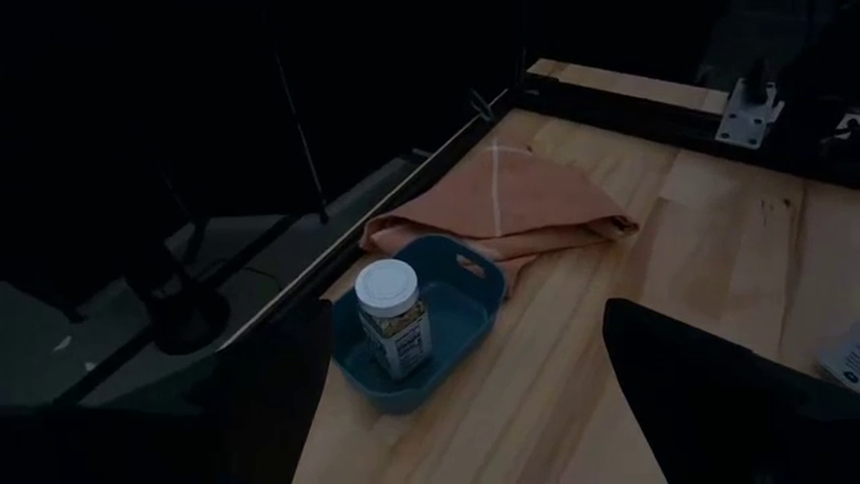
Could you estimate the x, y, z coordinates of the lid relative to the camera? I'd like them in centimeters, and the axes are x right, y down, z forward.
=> (-3.3, 2.6, 31.4)
